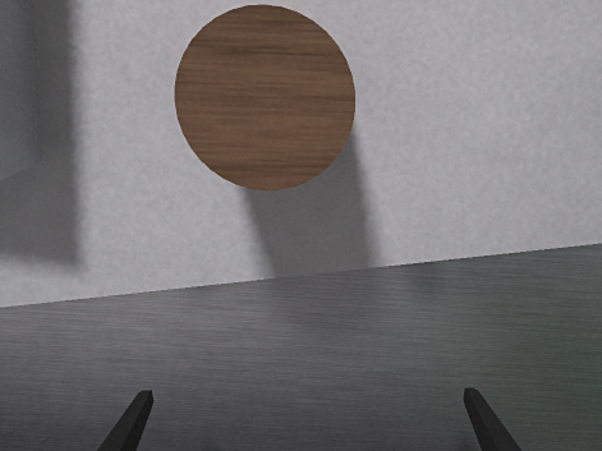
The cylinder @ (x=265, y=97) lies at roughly 7 cm from the camera.
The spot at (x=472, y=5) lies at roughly 9 cm from the camera.
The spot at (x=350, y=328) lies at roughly 12 cm from the camera.
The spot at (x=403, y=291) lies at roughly 12 cm from the camera.
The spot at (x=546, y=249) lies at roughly 11 cm from the camera.
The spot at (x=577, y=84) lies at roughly 10 cm from the camera.
